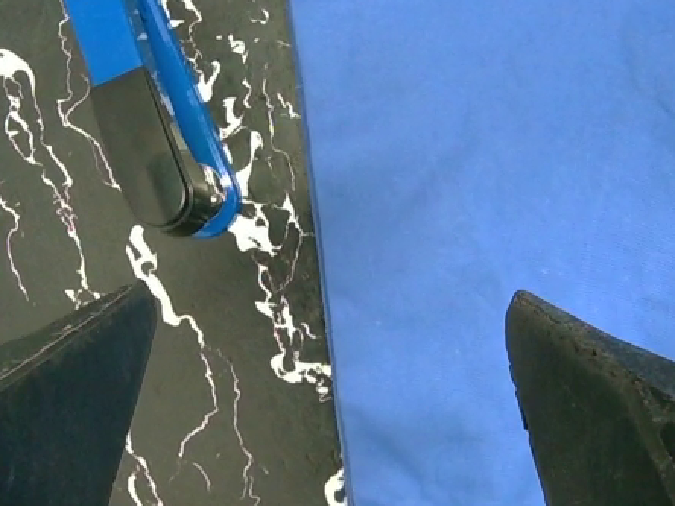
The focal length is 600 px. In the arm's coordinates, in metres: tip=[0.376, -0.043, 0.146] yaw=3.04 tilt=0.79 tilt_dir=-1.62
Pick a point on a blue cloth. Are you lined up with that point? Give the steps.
Blue cloth: at (564, 78)
Going straight down, the gripper lands at: (344, 244)
Error right in the image ≈ 0.097 m
Error up in the image ≈ 0.075 m
Image right, in the arm's axes = (cos(yaw), sin(yaw)) = (cos(3.04), sin(3.04)) = (-0.995, 0.101)
Image up, in the arm's axes = (-sin(yaw), cos(yaw)) = (-0.101, -0.995)
Move = error right * image right + error up * image up = 0.097 * (-0.995, 0.101) + 0.075 * (-0.101, -0.995) = (-0.104, -0.065) m
Goal = tip + move = (0.376, -0.043) + (-0.104, -0.065) = (0.272, -0.108) m
Distance to move = sqrt((-0.104)^2 + (-0.065)^2) = 0.123 m
Lined up (within 0.02 m)? 0.123 >= 0.02, so no
